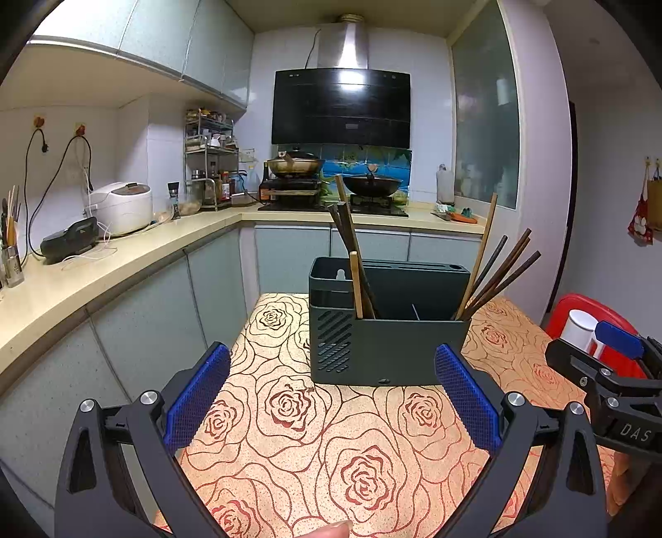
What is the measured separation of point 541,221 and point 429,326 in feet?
3.004

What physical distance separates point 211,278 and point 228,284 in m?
0.162

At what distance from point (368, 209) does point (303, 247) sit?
1.250ft

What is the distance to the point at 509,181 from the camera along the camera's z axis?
83.1cm

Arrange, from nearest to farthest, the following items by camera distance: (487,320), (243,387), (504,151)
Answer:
1. (243,387)
2. (487,320)
3. (504,151)

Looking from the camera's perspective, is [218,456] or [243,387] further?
[243,387]

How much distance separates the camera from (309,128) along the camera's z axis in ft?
4.442

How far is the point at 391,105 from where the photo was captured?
1.258 metres

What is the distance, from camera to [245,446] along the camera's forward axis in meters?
0.229

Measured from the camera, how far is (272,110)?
1.413m

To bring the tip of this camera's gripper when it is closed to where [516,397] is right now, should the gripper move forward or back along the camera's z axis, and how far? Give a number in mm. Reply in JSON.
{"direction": "back", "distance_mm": 70}

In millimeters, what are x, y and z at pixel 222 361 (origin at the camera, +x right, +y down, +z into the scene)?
(-45, 37, 96)

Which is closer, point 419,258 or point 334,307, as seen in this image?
point 334,307

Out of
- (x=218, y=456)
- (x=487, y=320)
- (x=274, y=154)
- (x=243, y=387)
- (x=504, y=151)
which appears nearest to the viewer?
(x=218, y=456)

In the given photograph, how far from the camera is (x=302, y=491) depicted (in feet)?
0.601

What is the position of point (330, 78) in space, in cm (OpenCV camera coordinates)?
(-0.1, -118.7, 121.4)

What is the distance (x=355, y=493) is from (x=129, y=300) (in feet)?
2.064

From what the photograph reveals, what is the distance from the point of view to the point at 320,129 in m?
1.354

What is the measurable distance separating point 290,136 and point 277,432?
5.026 ft

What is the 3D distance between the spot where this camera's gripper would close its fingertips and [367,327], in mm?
172

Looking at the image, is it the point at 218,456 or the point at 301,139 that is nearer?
the point at 218,456

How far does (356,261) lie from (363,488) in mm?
233

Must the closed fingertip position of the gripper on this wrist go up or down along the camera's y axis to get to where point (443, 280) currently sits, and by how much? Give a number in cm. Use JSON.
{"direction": "up", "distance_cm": 2.7}

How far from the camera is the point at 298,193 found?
117.5 centimetres

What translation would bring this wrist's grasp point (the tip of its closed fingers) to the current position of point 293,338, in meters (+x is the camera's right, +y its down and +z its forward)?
(-0.066, 0.078, 0.307)

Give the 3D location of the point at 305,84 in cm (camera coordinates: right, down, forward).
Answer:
(-15.2, -115.8, 123.6)

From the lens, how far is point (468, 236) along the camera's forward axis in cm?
108.5
